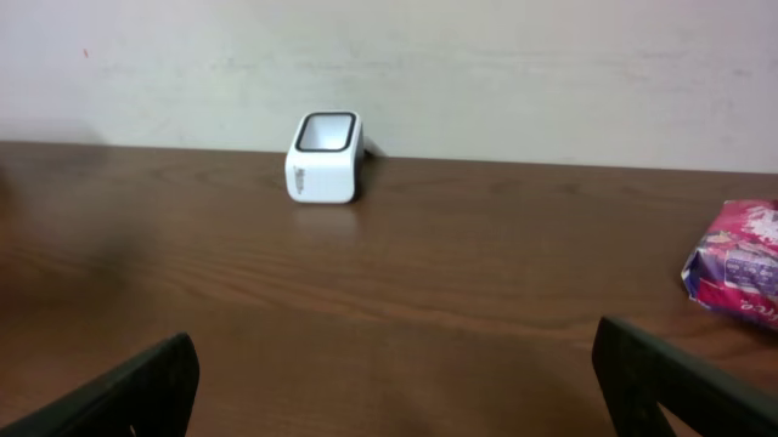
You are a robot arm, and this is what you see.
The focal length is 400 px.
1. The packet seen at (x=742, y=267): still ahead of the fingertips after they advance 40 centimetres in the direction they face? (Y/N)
N
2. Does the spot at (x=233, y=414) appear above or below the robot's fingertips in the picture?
below
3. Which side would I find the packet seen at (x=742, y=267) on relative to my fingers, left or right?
right
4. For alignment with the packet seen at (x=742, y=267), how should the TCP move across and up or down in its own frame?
right by 26.8 centimetres, down by 8.6 centimetres
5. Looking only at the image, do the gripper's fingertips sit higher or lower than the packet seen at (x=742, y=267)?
lower
